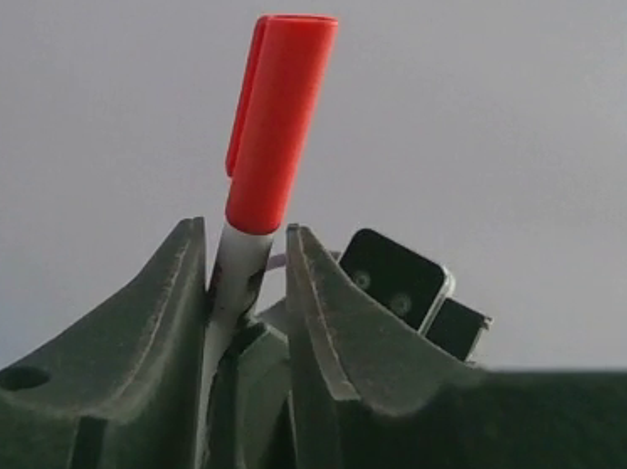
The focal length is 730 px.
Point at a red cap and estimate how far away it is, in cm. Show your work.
Position in the image: (295, 39)
Opposite edges: (237, 112), (307, 130)
Span in pixels = sqrt((307 - 237)^2 + (130 - 112)^2) = 72 px
Actual span ≈ 1.2 cm
Depth = focal length * actual span / span in pixels = 730 * 1.2 / 72 = 12.2 cm
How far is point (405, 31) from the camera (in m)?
0.788
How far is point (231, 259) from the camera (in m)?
0.135
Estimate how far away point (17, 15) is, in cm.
85.8
